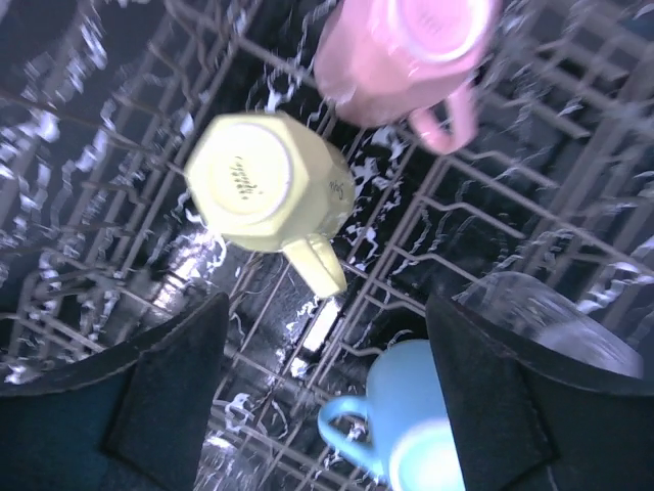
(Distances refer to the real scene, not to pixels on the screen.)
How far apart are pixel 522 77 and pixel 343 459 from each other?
0.367 meters

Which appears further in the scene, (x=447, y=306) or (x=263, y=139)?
(x=263, y=139)

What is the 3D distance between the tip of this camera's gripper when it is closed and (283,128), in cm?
9.1

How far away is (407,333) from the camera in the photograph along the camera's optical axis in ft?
1.152

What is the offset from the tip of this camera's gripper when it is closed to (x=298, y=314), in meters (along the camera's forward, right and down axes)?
(0.208, -0.027, 0.038)

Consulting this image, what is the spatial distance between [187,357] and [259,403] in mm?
286

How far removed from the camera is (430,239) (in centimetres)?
34.2

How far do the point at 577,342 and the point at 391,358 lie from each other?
0.408 ft

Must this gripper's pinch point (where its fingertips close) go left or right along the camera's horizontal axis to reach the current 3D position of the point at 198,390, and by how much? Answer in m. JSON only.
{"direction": "left", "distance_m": 0.037}

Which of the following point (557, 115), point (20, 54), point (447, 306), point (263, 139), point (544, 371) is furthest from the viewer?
point (20, 54)

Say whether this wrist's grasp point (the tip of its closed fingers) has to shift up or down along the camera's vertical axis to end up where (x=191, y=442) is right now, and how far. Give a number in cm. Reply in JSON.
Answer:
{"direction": "down", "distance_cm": 3.5}

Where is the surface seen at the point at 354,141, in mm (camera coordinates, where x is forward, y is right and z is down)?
(338, 19, -91)

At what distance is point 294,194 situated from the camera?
193 mm

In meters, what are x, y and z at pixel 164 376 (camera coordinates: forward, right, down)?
(0.094, -0.040, 0.030)

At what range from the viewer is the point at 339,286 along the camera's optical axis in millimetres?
246

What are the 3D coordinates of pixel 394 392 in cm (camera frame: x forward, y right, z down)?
(25.1, 4.0, 9.0)

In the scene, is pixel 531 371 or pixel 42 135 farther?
pixel 42 135

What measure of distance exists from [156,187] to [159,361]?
299 mm

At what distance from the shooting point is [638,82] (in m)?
0.308

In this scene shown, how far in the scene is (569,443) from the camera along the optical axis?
62mm

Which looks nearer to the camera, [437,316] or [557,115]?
[437,316]

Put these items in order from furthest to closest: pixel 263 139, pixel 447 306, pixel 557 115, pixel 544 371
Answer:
pixel 557 115, pixel 263 139, pixel 447 306, pixel 544 371

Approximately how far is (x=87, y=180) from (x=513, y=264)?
38.4 centimetres

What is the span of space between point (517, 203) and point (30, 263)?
44.3 centimetres

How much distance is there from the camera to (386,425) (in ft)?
0.763

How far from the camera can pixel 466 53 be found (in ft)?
0.612

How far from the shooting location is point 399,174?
1.108ft
